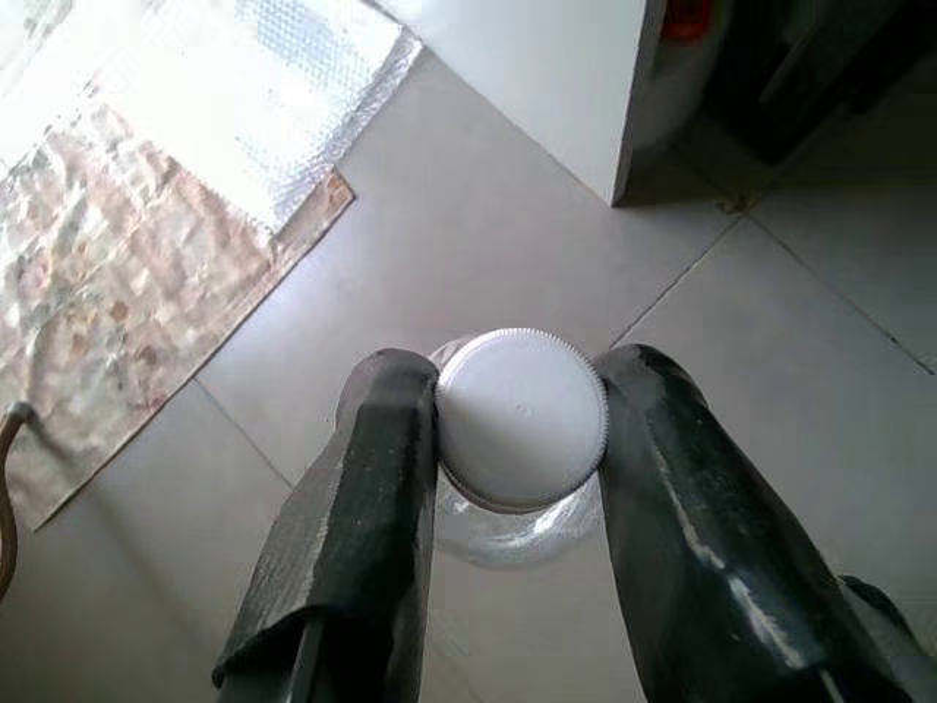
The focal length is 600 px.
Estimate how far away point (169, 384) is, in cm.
75.6
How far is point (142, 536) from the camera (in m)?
0.77
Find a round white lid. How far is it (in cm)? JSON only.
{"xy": [521, 409], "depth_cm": 8.6}
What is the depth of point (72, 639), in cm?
81.3
